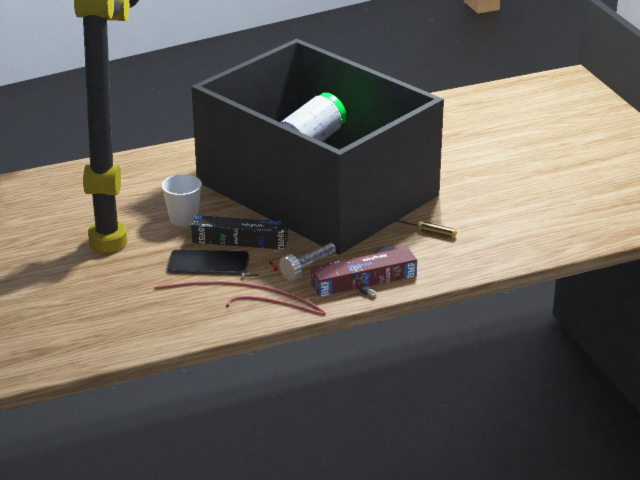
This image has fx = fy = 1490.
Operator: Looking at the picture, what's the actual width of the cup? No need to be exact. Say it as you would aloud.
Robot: seven centimetres
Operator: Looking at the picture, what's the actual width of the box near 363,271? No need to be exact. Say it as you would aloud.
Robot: five centimetres
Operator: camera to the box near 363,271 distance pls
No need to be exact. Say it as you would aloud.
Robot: two hundred seventy-three centimetres
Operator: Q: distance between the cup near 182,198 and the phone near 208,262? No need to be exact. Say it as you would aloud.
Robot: fifteen centimetres
